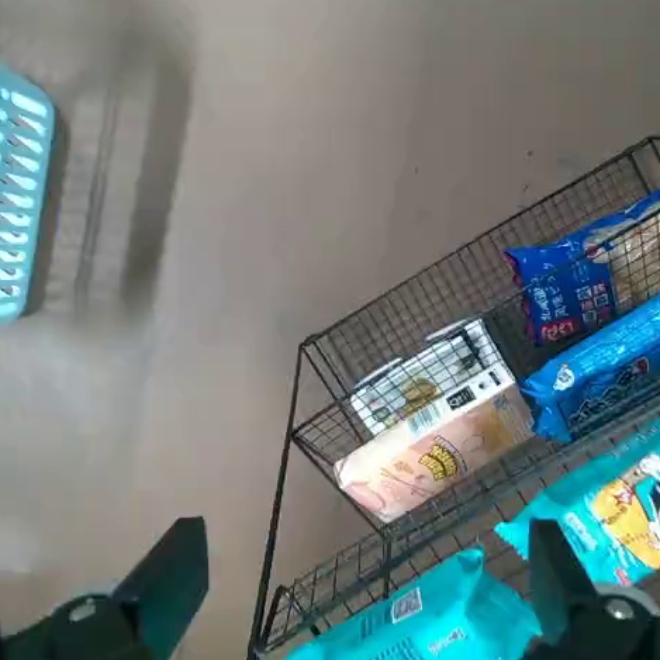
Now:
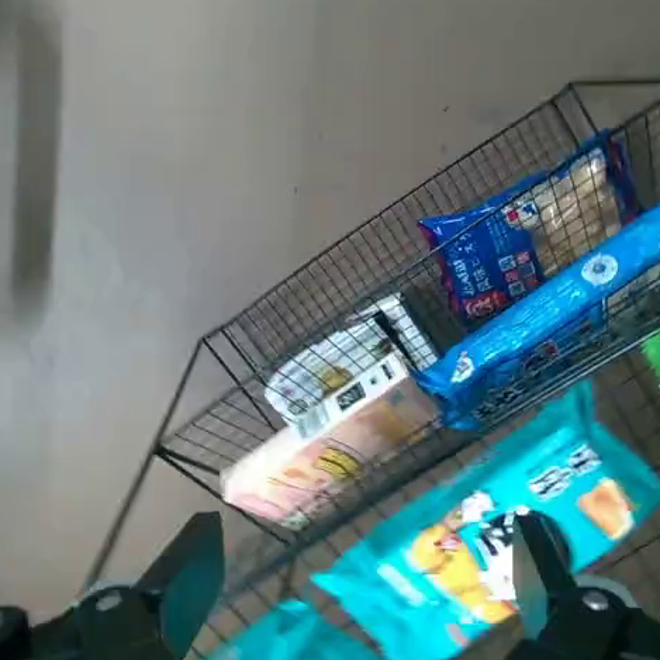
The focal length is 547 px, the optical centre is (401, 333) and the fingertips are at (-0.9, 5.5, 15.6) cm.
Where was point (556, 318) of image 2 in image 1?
[651, 338]
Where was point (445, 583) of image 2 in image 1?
[617, 532]
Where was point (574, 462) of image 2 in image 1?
out of view
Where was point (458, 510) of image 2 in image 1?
[637, 468]
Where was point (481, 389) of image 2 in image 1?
[579, 398]
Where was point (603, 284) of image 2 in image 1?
out of view
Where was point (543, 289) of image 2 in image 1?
[634, 313]
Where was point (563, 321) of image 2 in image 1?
[658, 341]
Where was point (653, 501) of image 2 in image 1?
out of view
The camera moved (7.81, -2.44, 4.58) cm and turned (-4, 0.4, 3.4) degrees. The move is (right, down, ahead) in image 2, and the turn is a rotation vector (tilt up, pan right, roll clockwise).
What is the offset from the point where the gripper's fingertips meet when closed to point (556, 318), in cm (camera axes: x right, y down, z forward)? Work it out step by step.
Same point in image 1: (651, 338)
Lens distortion: small
Corrected for the turn = (651, 338) rotated by (4, -0.4, -3.4) degrees = (646, 285)
Shift in x = 646 - 556 = 90 px
Pixels from centre = 646 - 401 = 245 px
Depth = (focal length * move right - pixels from centre * move ahead) / shift = (547 * 7.81 - 245 * 4.58) / 90 = (4272.07 - 1122.1) / 90 = 3149.97 / 90 = 35.0 cm
Right of the camera = (x - centre x) * depth / focal length = (556 - 401) * 35.0 / 547 = 9.9 cm
Down from the camera = (y - centre y) * depth / focal length = (318 - 333) * 35.0 / 547 = -1.0 cm
Offset = (right, down, depth) - fingertips = (9.9, -1.0, 35.0) - (-0.9, 5.5, 15.6) = (10.8, -6.5, 19.4) cm
Between the fingers? no
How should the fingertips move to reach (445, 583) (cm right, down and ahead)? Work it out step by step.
Same point in image 1: (617, 532)
Lens distortion: small
Corrected for the turn = (617, 532) rotated by (4, -0.4, -3.4) degrees = (618, 477)
Shift in x = 618 - 445 = 173 px
Pixels from centre = 618 - 401 = 217 px
Depth = (focal length * move right - pixels from centre * move ahead) / shift = (547 * 7.81 - 217 * 4.58) / 173 = (4272.07 - 993.86) / 173 = 3278.21 / 173 = 18.9 cm
Right of the camera = (x - centre x) * depth / focal length = (445 - 401) * 18.9 / 547 = 1.5 cm
Down from the camera = (y - centre y) * depth / focal length = (583 - 333) * 18.9 / 547 = 8.6 cm
Offset = (right, down, depth) - fingertips = (1.5, 8.6, 18.9) - (-0.9, 5.5, 15.6) = (2.4, 3.1, 3.3) cm
Between the fingers? no
